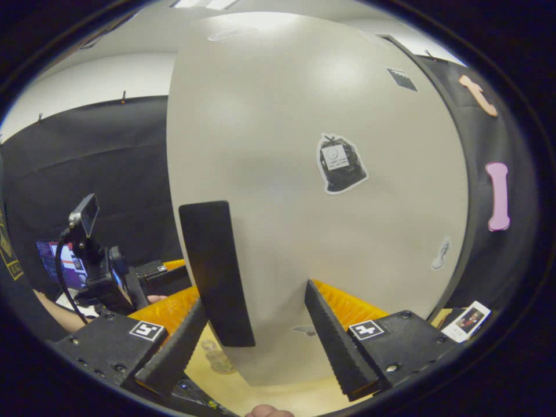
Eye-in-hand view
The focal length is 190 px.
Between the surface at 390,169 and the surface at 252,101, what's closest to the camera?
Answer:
the surface at 252,101
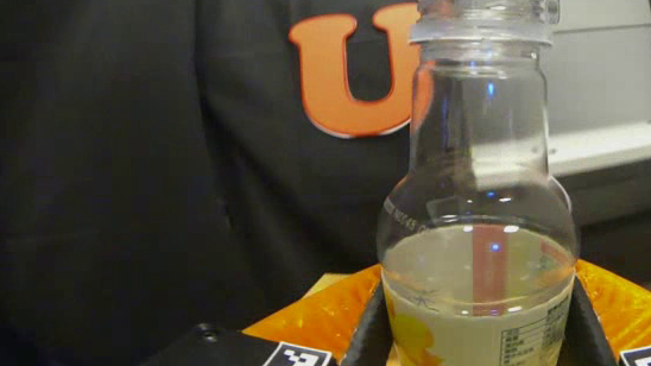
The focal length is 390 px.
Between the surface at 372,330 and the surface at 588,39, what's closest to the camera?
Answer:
the surface at 372,330
